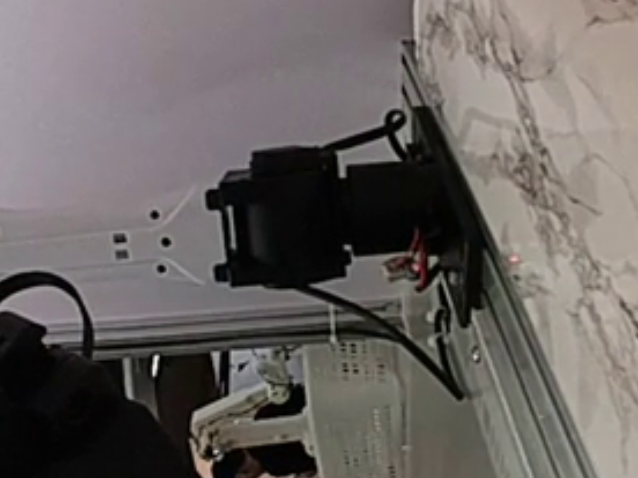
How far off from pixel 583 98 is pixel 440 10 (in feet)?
0.886

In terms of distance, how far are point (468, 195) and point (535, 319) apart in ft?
0.462

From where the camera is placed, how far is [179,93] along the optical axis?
71.4 centimetres

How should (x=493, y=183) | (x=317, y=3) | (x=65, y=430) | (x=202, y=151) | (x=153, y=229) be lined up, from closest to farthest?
(x=65, y=430) → (x=493, y=183) → (x=153, y=229) → (x=317, y=3) → (x=202, y=151)

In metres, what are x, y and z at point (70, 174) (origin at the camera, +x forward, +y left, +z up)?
(0.752, 0.243, 0.062)

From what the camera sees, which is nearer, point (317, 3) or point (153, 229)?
point (153, 229)

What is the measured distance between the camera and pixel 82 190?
2.493ft

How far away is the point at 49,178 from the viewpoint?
753mm

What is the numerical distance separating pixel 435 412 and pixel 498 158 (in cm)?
31.7

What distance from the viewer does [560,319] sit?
306mm

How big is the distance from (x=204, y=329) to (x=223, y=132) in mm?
213

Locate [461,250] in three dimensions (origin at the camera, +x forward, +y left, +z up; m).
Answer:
(0.467, -0.084, -0.007)

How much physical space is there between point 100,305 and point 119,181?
0.457 ft

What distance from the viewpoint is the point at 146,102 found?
2.356 feet

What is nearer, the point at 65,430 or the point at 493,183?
the point at 65,430

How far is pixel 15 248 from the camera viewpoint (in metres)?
0.492

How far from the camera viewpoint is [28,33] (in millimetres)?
674

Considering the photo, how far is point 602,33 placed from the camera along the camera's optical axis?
238 mm

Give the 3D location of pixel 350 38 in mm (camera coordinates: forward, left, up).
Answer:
(691, -26, 178)

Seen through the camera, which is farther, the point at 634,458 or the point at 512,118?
the point at 512,118

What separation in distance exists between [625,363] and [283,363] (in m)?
1.140

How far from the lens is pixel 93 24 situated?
0.674 meters

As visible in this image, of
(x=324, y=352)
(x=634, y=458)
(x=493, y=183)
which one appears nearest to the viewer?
(x=634, y=458)
